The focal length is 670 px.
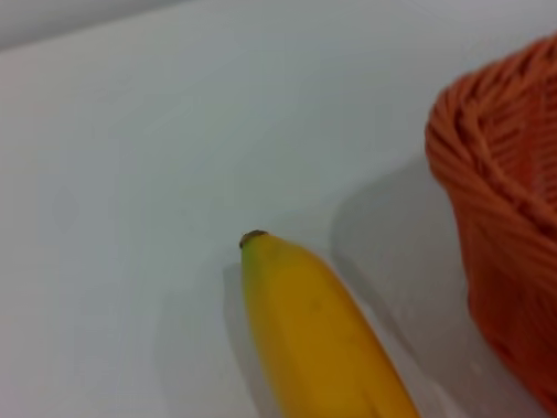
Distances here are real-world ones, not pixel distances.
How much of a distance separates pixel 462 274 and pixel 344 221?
0.06m

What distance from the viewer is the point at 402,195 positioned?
12.41 inches

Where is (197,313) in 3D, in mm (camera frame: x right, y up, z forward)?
(-33, -43, 271)

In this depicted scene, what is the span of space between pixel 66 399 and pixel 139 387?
0.03 meters

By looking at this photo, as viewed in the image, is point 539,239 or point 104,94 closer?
point 539,239

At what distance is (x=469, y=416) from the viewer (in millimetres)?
251

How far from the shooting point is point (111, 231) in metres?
0.29

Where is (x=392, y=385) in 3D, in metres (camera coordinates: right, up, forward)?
(0.034, -0.054, 0.206)

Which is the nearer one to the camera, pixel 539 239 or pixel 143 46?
pixel 539 239

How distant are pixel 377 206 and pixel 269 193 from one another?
0.05 metres

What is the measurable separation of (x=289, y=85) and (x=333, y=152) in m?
0.05

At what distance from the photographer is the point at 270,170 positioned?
321 mm

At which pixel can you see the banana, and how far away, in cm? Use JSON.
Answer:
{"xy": [338, 372], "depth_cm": 20.5}

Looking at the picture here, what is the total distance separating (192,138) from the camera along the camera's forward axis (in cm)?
33.2

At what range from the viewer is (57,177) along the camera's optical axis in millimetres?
313

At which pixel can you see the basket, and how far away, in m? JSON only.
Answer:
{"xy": [525, 216], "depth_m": 0.187}

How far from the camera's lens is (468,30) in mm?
393

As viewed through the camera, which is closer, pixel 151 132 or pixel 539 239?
pixel 539 239

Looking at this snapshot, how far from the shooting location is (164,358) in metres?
0.26
